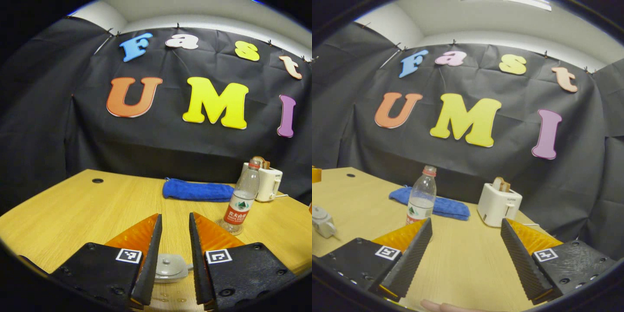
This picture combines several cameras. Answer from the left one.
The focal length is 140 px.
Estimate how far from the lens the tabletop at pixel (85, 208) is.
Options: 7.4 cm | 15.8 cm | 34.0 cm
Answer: 34.0 cm
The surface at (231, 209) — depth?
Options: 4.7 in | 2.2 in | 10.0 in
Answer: 10.0 in
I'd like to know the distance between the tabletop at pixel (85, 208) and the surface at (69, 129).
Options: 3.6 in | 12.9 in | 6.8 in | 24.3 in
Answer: 24.3 in
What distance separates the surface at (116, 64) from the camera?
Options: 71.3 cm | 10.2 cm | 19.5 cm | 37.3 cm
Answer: 71.3 cm
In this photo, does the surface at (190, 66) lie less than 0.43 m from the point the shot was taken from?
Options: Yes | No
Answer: No
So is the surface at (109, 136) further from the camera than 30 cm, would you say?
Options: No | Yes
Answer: Yes
